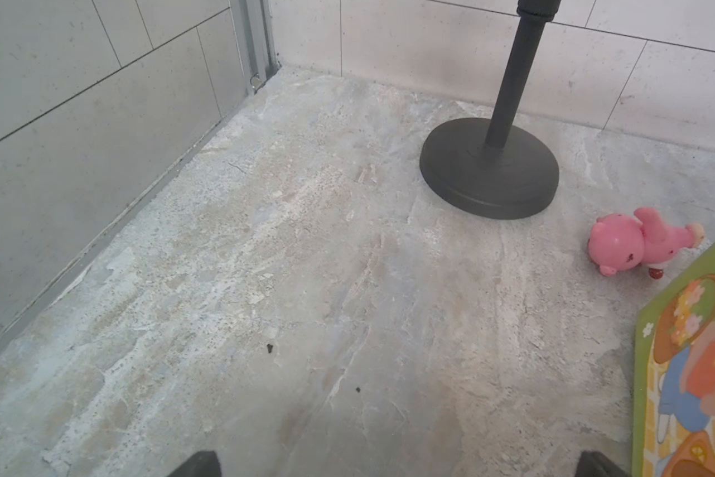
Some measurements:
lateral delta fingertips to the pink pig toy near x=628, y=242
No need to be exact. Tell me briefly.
Probably 14 cm right.
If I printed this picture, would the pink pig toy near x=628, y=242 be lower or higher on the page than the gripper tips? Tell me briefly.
In the picture, the pink pig toy near x=628, y=242 appears higher than the gripper tips.
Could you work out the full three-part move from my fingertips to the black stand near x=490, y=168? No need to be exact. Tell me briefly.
7 cm right, 1 cm up and 22 cm forward in the gripper frame.
